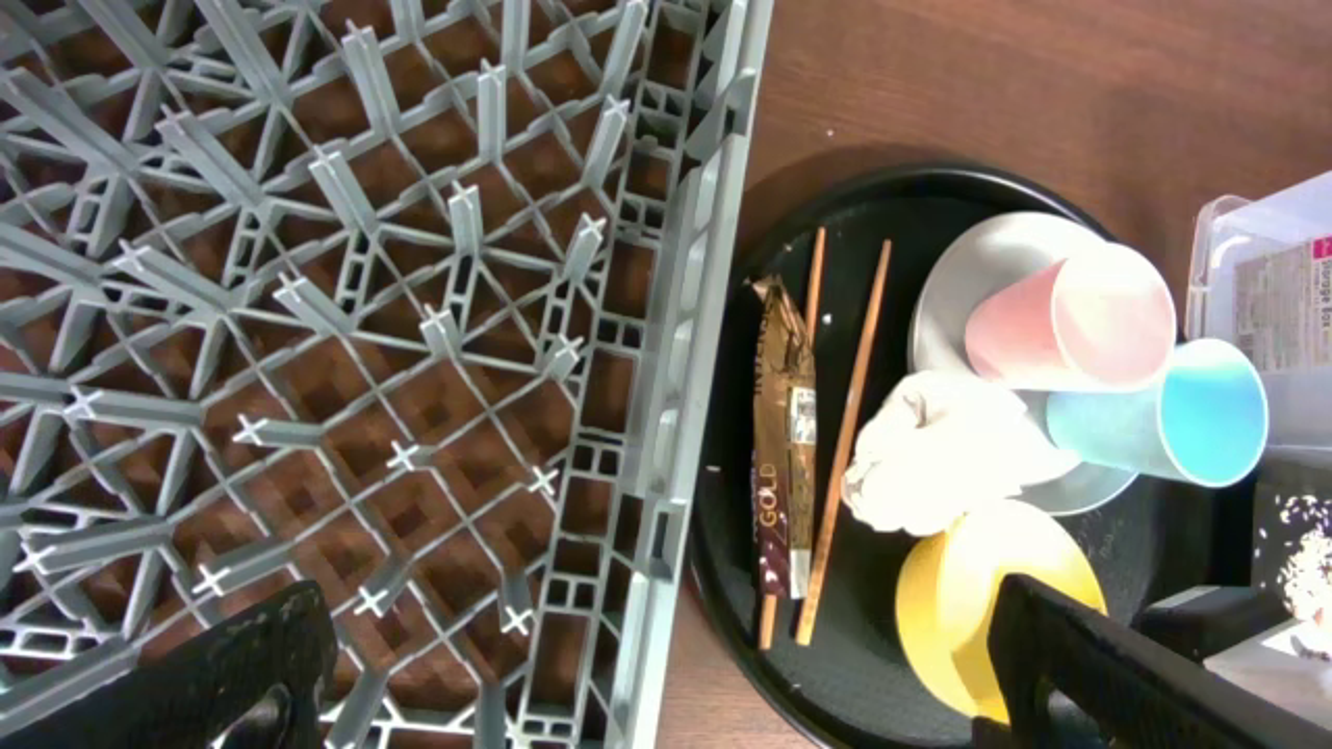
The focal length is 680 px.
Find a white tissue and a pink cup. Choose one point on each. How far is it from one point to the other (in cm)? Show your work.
White tissue: pixel (945, 446), depth ≈ 35.3 cm
Pink cup: pixel (1070, 331), depth ≈ 33.5 cm
Difference in the image plane ≈ 8.1 cm
Depth difference = 35.3 - 33.5 = 1.8 cm
Distance = √(difference in the image plane² + depth difference²) = √(8.1² + 1.8²) = 8.3 cm
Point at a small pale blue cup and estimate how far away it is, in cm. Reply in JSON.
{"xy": [1181, 429], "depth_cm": 36.1}
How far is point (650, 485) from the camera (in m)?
0.30
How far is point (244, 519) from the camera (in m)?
0.31
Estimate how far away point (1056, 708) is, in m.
0.08
